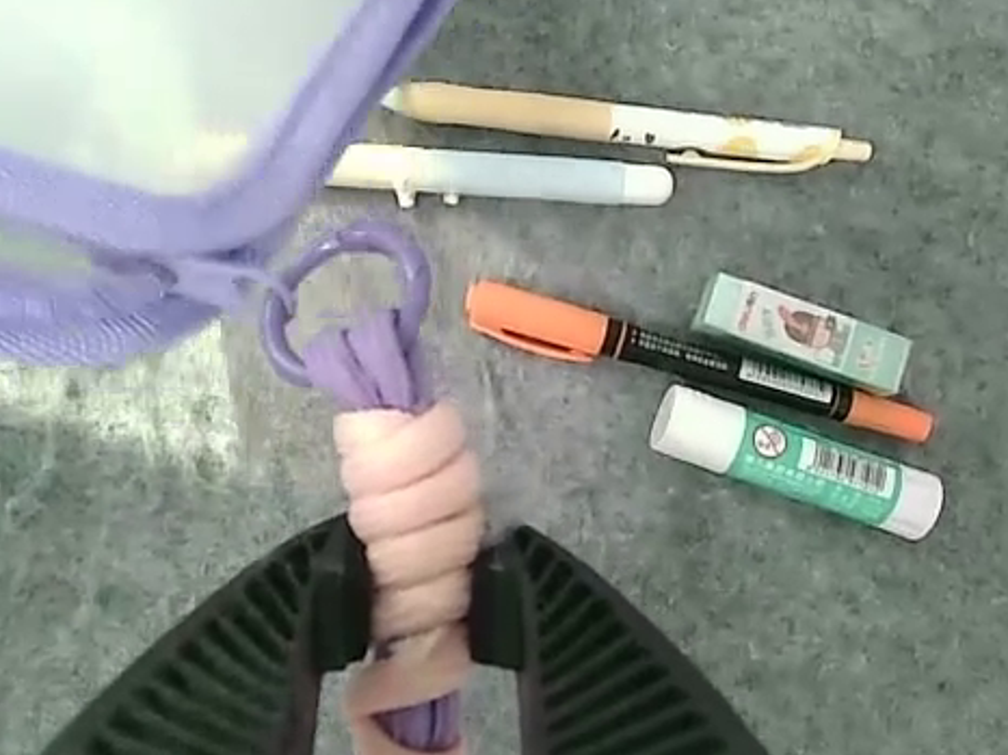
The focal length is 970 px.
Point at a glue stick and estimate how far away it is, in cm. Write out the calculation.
Pixel: (797, 464)
Opposite edges: (656, 412), (938, 515)
Size in pixels = √((938 - 656)² + (515 - 412)²) = 300 px
Actual size ≈ 8.3 cm
Distance from the camera = focal length · actual size / size in pixels = 970 · 8.3 / 300 = 26.8 cm
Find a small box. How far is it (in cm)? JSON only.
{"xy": [801, 332], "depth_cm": 27.1}
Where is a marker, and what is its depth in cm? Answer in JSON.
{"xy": [688, 358], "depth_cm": 27.7}
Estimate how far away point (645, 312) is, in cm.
28.6
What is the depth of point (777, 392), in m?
0.277
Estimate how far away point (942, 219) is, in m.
0.292
